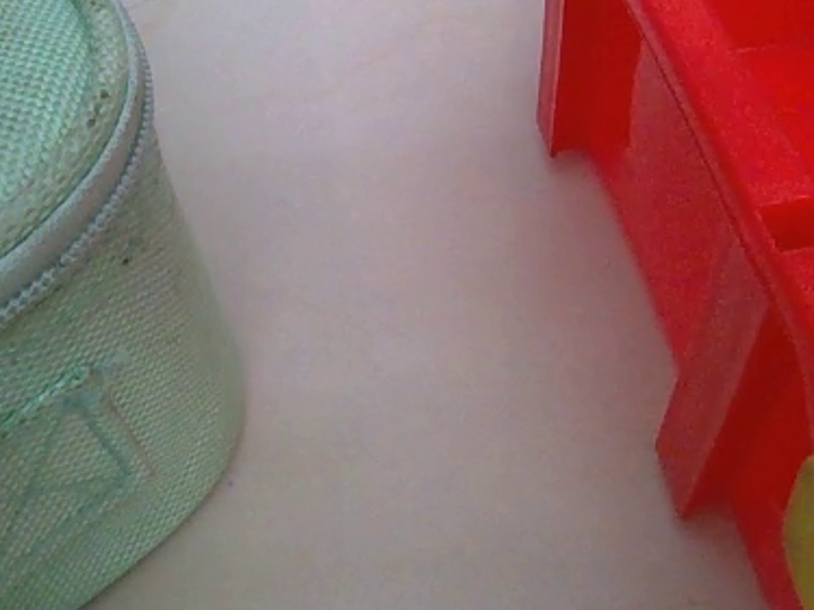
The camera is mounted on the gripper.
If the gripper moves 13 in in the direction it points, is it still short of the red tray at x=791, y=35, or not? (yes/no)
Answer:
No.
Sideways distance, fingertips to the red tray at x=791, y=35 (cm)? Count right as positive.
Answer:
11.6
